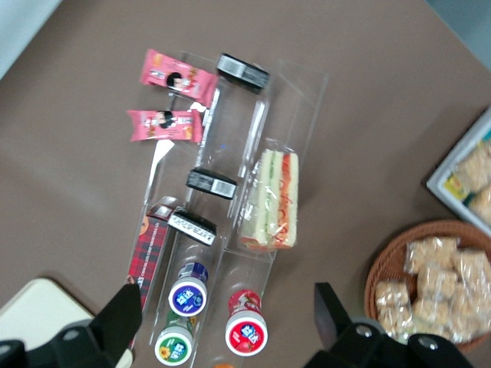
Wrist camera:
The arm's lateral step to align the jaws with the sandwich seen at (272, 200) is 3.8 centimeters to the right.
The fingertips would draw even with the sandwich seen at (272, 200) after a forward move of 21.6 centimeters.
